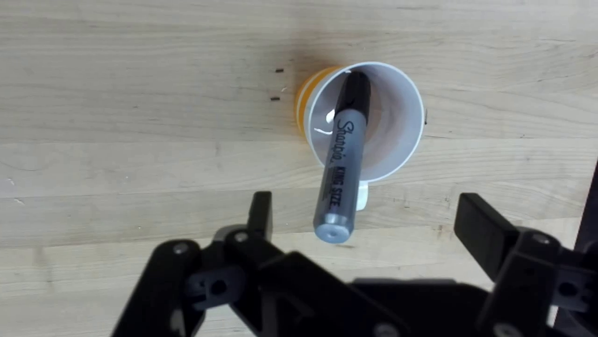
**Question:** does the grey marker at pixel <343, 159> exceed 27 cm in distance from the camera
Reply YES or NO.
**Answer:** NO.

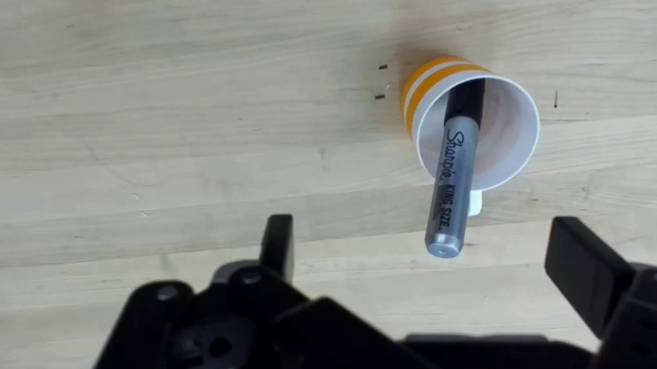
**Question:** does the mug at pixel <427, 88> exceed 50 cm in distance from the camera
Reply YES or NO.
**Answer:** NO.

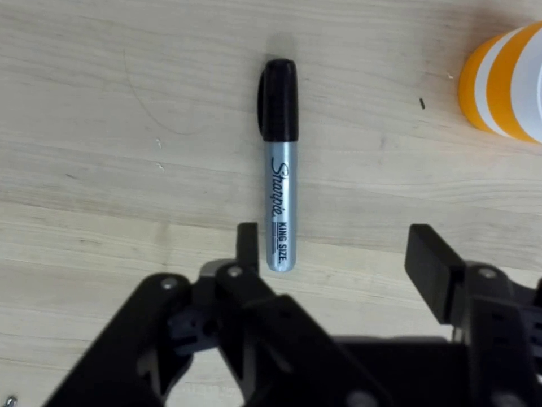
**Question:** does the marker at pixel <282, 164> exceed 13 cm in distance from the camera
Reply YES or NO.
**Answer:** YES.

